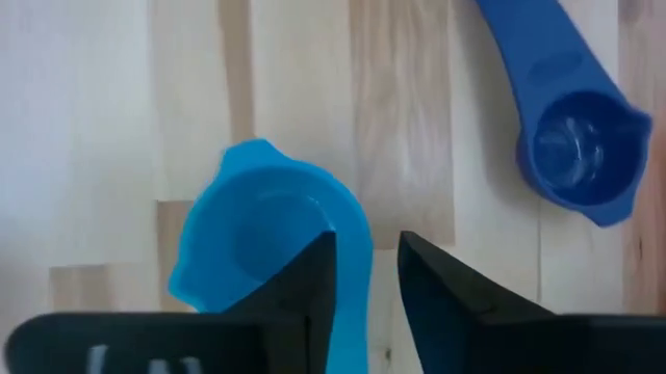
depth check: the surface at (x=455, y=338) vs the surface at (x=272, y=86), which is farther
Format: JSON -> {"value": "surface at (x=272, y=86)"}
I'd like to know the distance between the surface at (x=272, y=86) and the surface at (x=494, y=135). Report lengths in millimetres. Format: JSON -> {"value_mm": 107}
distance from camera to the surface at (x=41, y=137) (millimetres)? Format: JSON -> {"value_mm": 143}
